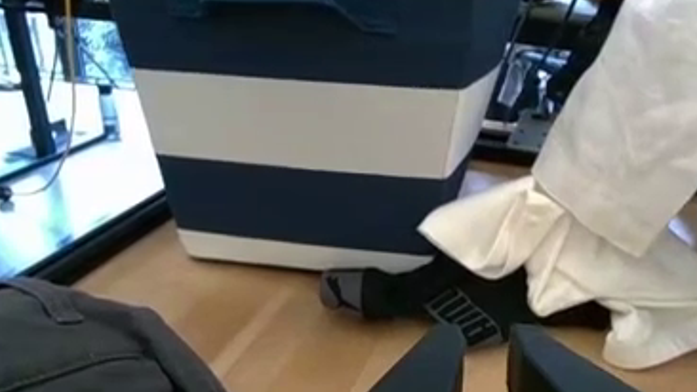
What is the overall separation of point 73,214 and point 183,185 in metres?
2.314

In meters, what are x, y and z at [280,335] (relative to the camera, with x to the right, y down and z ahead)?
(-0.048, 0.101, 0.442)

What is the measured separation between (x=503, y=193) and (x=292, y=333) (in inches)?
7.21

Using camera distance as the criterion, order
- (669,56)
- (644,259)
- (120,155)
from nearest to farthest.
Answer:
(669,56) < (644,259) < (120,155)

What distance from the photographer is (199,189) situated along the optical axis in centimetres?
46.5

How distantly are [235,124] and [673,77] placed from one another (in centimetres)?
27.5

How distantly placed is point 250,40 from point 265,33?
0.039 feet

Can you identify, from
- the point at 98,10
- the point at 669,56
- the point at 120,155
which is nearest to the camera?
the point at 669,56

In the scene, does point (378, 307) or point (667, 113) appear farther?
point (378, 307)

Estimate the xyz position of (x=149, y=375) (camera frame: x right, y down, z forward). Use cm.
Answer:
(-9.6, 8.8, 30.3)

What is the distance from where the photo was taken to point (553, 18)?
1020mm

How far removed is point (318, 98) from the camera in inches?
15.83

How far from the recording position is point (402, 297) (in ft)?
1.447

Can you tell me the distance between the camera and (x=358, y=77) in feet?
1.271

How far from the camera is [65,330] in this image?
0.965 ft

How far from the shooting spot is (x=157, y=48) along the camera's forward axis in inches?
16.06

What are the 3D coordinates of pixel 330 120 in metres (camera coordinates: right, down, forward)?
(-0.011, -0.048, 0.409)

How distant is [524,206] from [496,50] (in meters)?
0.111

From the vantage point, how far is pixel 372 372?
1.323ft

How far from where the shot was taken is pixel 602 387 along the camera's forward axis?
7.3 centimetres

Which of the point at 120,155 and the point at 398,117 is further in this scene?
the point at 120,155

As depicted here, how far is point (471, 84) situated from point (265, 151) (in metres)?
0.146
